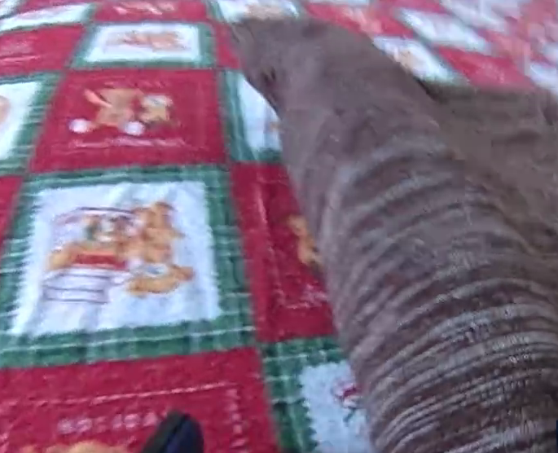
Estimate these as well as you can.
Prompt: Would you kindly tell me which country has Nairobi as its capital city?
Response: Kenya

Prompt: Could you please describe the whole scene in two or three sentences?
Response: A brown, ribbed piece of fabric lies on a cloth with a holiday patchwork design. The cloth has red and white squares, green plaid borders and pictures of teddy bears. A dark tip, probably part of the gripper, shows at the bottom edge.

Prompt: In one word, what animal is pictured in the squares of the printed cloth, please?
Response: Bear

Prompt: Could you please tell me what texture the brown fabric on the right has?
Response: It has a ribbed texture with many raised lines running across it.

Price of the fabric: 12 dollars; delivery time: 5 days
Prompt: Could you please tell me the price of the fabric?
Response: The price of the fabric is 12 dollars.

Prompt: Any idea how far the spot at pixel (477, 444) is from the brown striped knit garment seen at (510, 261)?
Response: 2.0 inches

